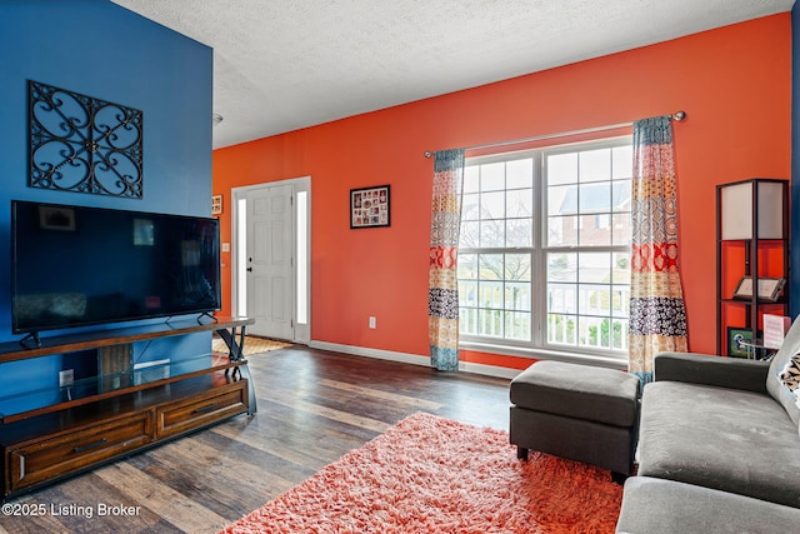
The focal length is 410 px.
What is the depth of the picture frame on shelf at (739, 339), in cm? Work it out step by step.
Edge pixels: (739, 327), (739, 358)
True size ≈ 19.7 cm
Size in the image = 358 − 327 = 31 px
Distance = focal length × true size ÷ size in the image = 410 × 19.7 ÷ 31 = 260.5 cm
